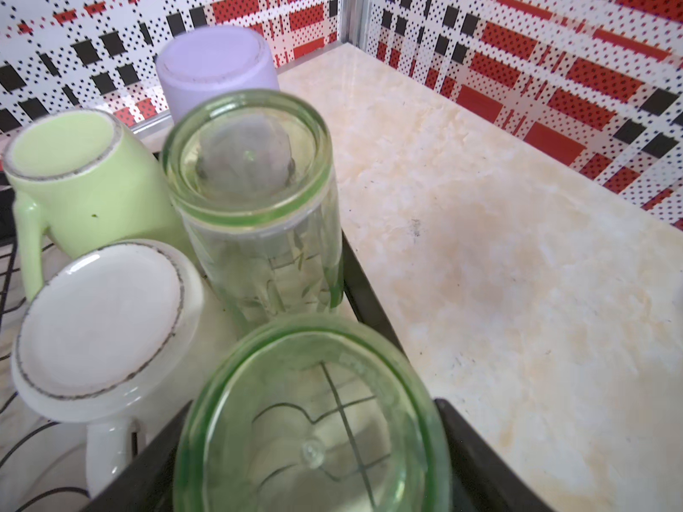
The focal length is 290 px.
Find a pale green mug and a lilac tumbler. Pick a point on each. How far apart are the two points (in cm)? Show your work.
Pale green mug: pixel (85, 176), depth ~ 14.7 cm
Lilac tumbler: pixel (213, 61), depth ~ 15.0 cm
Difference across the image ~ 8.6 cm
Depth difference = 15.0 - 14.7 = 0.3 cm
Total distance = sqrt(difference across the image**2 + depth difference**2) = sqrt(8.6**2 + 0.3**2) = 8.6 cm
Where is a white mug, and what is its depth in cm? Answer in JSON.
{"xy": [127, 336], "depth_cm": 12.9}
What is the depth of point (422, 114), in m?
0.388
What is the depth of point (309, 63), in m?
0.453
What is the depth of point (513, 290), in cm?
25.7
